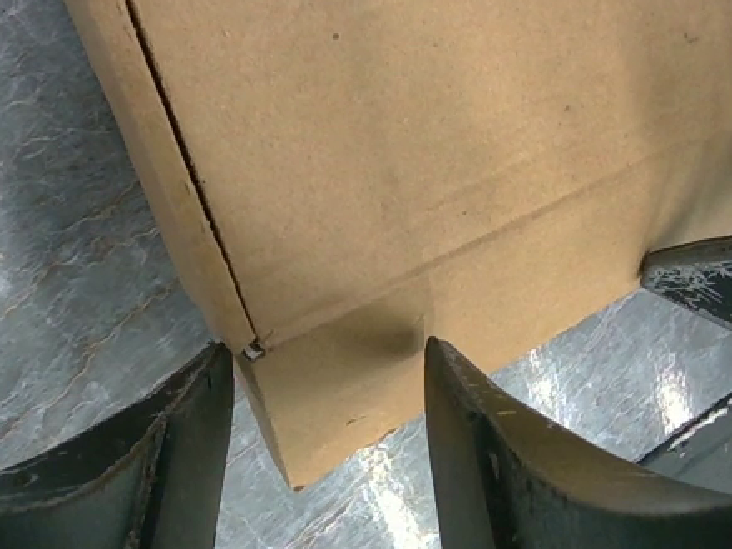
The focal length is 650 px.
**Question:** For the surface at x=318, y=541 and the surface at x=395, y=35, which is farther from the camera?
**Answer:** As for the surface at x=318, y=541 and the surface at x=395, y=35, the farther away is the surface at x=318, y=541.

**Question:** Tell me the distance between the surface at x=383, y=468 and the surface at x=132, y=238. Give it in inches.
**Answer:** Straight-line distance, the surface at x=383, y=468 to the surface at x=132, y=238: 4.3 inches.

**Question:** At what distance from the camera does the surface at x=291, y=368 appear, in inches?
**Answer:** Measured from the camera, the surface at x=291, y=368 is 5.2 inches away.

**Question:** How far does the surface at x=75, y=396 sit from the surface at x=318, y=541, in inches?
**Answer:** A straight line from the surface at x=318, y=541 to the surface at x=75, y=396 would be 3.6 inches long.

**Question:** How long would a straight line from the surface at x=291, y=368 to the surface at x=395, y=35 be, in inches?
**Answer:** The distance of the surface at x=291, y=368 from the surface at x=395, y=35 is about 2.7 inches.

